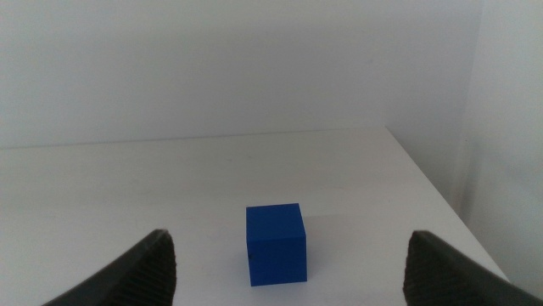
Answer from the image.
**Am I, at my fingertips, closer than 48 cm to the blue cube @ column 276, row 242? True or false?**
True.

